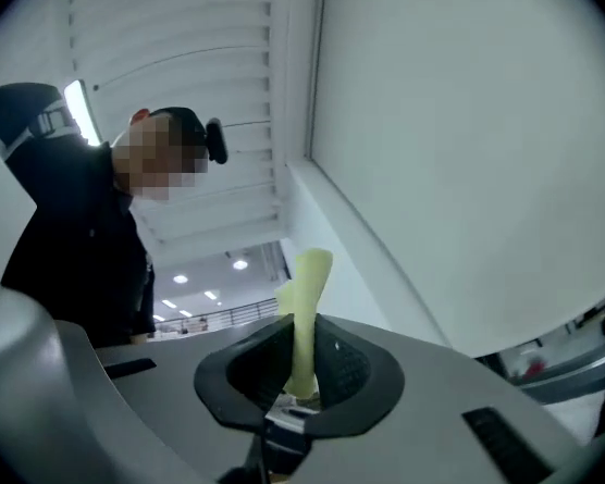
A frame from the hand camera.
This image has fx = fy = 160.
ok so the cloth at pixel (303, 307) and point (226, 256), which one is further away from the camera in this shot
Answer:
point (226, 256)
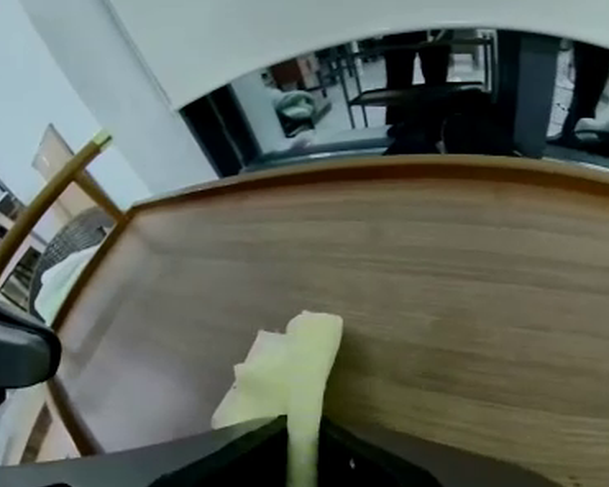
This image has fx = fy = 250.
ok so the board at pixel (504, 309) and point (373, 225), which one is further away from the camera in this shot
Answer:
point (373, 225)
